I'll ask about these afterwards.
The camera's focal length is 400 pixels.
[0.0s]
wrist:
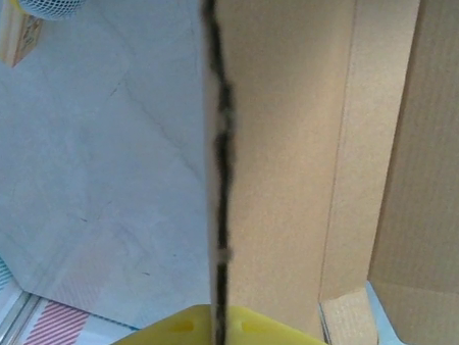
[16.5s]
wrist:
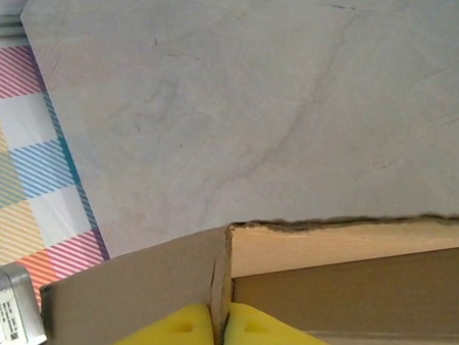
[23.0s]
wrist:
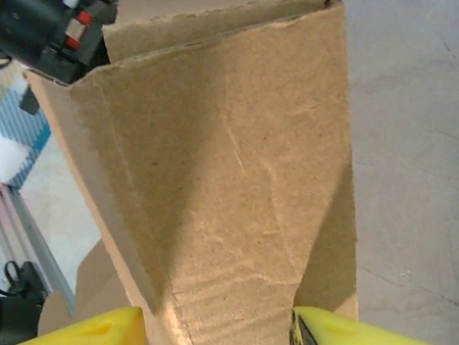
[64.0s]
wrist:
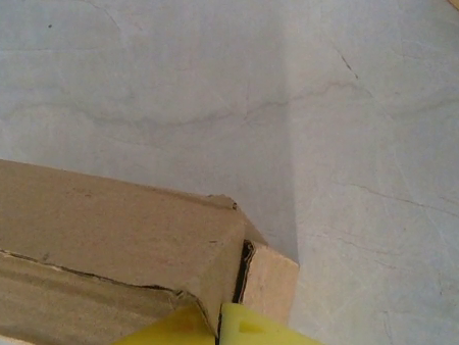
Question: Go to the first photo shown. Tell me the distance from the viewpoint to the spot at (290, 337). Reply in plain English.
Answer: The z-distance from the camera to the spot at (290, 337) is 75 millimetres.

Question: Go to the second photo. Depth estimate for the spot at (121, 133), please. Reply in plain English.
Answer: From the lens, the spot at (121, 133) is about 526 millimetres away.

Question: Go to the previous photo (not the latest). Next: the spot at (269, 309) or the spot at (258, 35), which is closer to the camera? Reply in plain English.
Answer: From the camera's viewpoint, the closer of the spot at (269, 309) and the spot at (258, 35) is the spot at (258, 35).

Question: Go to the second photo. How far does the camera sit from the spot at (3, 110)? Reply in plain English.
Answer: The spot at (3, 110) appears at a camera distance of 652 millimetres.

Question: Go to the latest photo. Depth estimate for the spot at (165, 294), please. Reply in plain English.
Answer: The spot at (165, 294) sits 83 millimetres from the camera.

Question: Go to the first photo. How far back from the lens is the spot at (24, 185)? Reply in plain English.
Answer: The depth of the spot at (24, 185) is 438 millimetres.

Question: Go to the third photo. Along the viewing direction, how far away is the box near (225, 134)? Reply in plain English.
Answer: The distance between the camera and the box near (225, 134) comes out to 77 millimetres.

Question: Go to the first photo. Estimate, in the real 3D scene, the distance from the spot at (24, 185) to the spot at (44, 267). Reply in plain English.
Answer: The straight-line distance between the spot at (24, 185) and the spot at (44, 267) is 218 millimetres.

